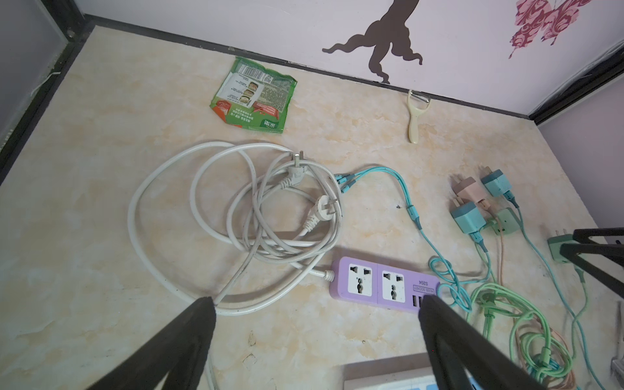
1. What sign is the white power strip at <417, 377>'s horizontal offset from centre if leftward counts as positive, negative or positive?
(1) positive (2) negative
(2)
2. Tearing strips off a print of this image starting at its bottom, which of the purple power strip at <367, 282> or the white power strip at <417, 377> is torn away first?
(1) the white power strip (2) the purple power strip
(1)
